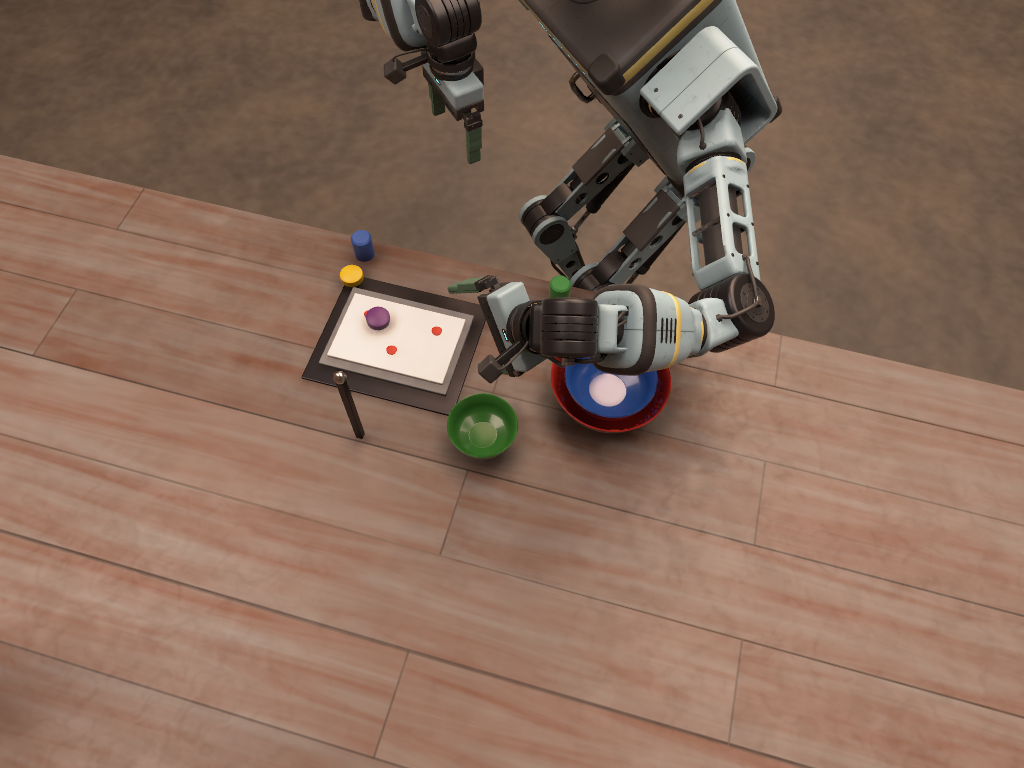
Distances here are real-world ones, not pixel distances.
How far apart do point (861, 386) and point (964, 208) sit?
1.597 metres

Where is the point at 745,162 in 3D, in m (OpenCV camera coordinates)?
(0.364, -0.345, 1.230)

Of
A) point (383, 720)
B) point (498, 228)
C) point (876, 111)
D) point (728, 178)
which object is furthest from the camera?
point (876, 111)

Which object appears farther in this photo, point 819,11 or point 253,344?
point 819,11

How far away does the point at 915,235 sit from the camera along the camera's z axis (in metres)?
2.464

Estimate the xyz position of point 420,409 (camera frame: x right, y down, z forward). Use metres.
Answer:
(-0.148, 0.041, 1.273)

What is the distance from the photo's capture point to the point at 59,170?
151.0cm

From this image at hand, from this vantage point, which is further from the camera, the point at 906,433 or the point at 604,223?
the point at 604,223

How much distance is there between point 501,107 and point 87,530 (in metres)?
2.025

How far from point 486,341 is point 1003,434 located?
849mm

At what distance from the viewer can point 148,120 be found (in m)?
2.660

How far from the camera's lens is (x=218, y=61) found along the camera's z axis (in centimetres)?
280.6

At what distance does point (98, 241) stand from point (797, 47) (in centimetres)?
250.4

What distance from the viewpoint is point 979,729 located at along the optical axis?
3.456 feet

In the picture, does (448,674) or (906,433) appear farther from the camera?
(906,433)

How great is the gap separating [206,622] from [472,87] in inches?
33.23

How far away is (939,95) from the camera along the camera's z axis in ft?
9.091

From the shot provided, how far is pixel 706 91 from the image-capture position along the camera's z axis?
45.20 inches

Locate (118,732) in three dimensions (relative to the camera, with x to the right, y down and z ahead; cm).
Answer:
(-51.7, 45.8, 103.7)

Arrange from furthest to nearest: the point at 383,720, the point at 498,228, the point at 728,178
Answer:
the point at 498,228, the point at 728,178, the point at 383,720

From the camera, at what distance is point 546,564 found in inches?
45.41

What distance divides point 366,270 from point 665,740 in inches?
35.19

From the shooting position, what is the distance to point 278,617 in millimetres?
1112
